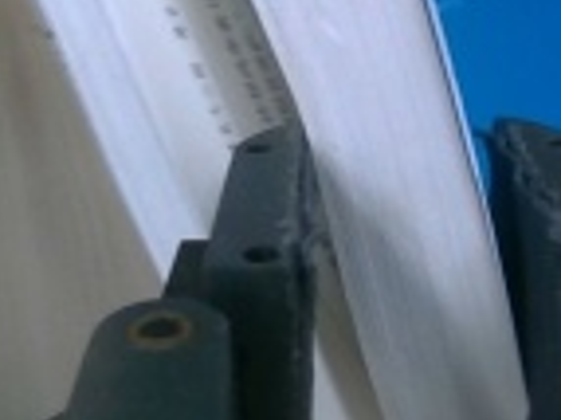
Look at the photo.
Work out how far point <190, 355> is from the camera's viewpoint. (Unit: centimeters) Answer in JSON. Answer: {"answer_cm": 6.7}
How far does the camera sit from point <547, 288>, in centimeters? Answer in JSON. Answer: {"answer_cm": 8.6}
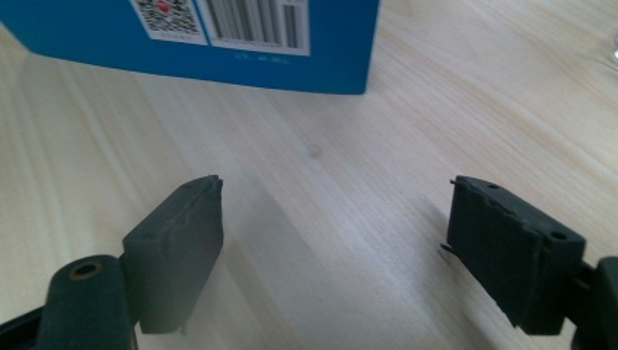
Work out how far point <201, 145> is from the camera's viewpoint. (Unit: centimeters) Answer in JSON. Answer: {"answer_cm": 13.0}
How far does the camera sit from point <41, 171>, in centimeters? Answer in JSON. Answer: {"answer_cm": 12.9}
